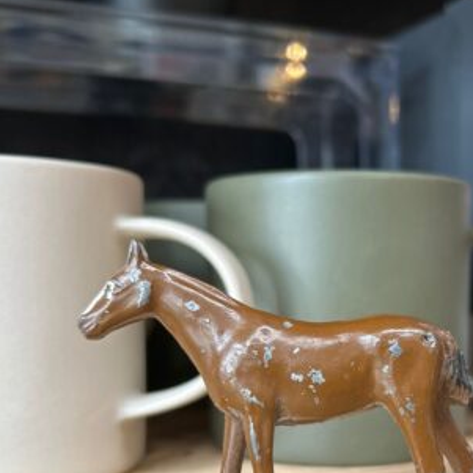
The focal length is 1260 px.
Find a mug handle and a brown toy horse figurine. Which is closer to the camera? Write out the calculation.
Mug handle: pixel (230, 286), depth ≈ 34.9 cm
Brown toy horse figurine: pixel (302, 390), depth ≈ 30.0 cm
Comparison: 30.0 < 34.9
Closer to the camera: brown toy horse figurine
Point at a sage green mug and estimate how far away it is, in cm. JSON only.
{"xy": [357, 269], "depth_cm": 37.8}
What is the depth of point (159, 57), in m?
0.458
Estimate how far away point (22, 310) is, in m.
0.337
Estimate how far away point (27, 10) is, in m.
0.432
